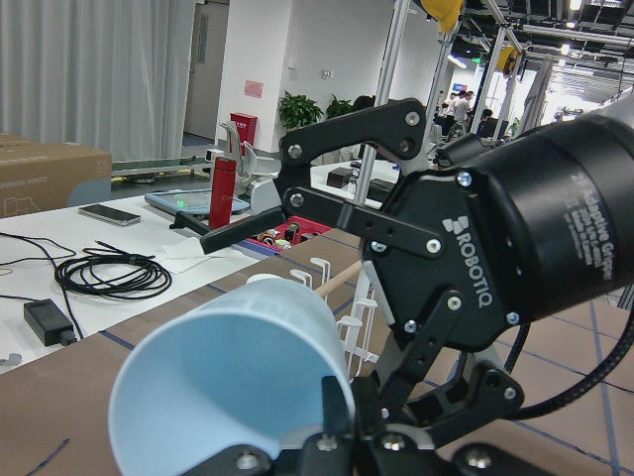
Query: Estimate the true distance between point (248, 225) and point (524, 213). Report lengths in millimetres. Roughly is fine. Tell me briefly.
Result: Looks like 104 mm.
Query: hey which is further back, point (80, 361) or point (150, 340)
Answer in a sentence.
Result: That would be point (80, 361).
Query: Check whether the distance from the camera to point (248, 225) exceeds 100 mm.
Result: yep
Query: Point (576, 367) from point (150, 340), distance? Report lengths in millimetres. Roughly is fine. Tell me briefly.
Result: 918 mm or so.
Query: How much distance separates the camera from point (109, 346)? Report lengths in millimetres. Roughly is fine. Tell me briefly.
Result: 660 mm.
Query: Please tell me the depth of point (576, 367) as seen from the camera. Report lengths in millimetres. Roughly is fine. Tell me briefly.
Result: Roughly 863 mm.
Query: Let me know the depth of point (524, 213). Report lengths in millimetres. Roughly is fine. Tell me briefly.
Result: Maybe 167 mm.
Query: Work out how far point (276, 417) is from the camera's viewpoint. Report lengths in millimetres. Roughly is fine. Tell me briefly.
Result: Estimated at 203 mm.
